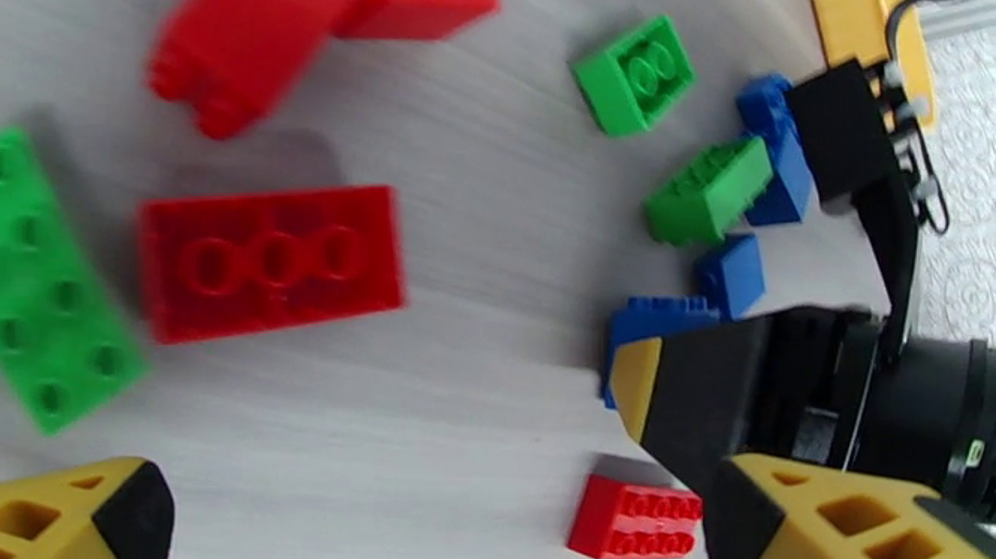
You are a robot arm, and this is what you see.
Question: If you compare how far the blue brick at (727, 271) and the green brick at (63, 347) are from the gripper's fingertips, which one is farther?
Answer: the blue brick

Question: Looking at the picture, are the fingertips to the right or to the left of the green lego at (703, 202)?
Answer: left

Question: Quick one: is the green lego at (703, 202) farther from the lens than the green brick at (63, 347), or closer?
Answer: farther

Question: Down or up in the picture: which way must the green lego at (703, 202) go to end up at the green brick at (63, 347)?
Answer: down

